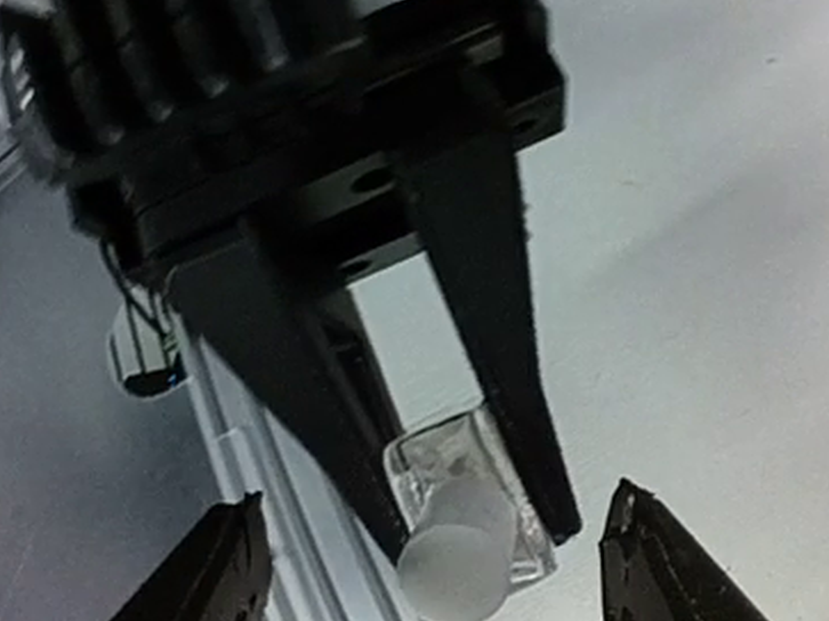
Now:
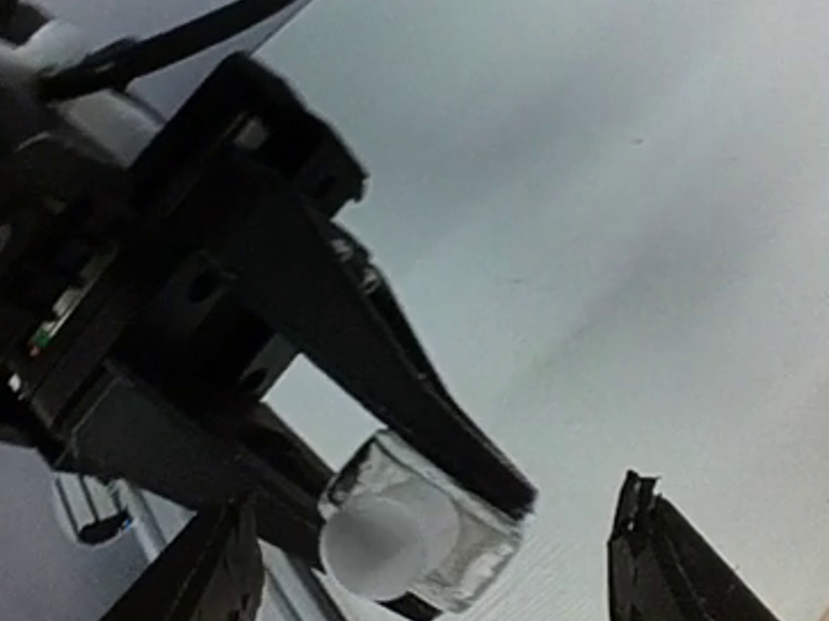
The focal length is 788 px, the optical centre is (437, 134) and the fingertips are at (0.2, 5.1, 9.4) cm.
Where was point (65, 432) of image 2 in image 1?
[160, 266]
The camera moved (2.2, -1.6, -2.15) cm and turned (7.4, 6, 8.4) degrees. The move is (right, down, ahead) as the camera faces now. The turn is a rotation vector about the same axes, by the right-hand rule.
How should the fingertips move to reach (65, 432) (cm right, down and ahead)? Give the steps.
Same point in image 1: (160, 266)
Lens distortion: too large to triangulate
Estimated depth ≈ 13.3 cm
Right of the camera ≈ -7.2 cm
Down from the camera ≈ 5.8 cm
From the fingertips = (right, down, depth) − fingertips = (-7.2, 5.8, 13.3) − (0.2, 5.1, 9.4) = (-7.4, 0.7, 3.9) cm
Between the fingers? no
